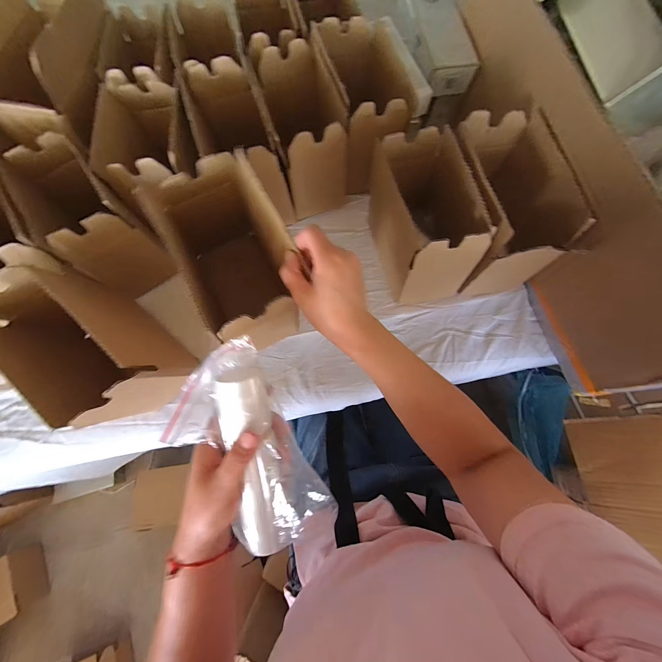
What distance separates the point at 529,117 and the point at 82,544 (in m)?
1.745

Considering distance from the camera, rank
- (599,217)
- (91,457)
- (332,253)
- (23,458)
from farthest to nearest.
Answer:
1. (91,457)
2. (23,458)
3. (599,217)
4. (332,253)

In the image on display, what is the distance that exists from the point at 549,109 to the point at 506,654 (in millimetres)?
526

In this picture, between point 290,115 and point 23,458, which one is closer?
point 290,115

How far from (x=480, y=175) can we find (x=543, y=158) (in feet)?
0.351

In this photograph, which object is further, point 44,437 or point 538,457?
point 538,457

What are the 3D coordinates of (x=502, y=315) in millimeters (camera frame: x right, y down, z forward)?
(289, -27, 477)

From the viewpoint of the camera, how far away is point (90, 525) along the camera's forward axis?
1075 mm

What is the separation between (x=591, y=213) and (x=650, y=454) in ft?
1.226

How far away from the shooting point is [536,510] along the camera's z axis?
8.55 inches

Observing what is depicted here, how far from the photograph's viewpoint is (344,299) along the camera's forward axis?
0.265 metres

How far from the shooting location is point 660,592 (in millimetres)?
159

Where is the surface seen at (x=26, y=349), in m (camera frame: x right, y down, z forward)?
(-0.372, 0.023, 0.346)

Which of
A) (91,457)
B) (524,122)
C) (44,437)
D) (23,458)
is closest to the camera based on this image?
(524,122)

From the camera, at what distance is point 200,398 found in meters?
0.278

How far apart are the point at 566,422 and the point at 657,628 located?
1.449 feet

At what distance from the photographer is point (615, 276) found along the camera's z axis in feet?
0.984

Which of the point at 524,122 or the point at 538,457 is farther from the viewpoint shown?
the point at 538,457

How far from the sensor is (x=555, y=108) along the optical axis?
34.5cm

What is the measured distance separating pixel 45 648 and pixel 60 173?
150.3 centimetres

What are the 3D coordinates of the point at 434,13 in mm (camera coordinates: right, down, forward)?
(181, -557, 498)

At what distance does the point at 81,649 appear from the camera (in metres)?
0.936

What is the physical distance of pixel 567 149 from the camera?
337mm
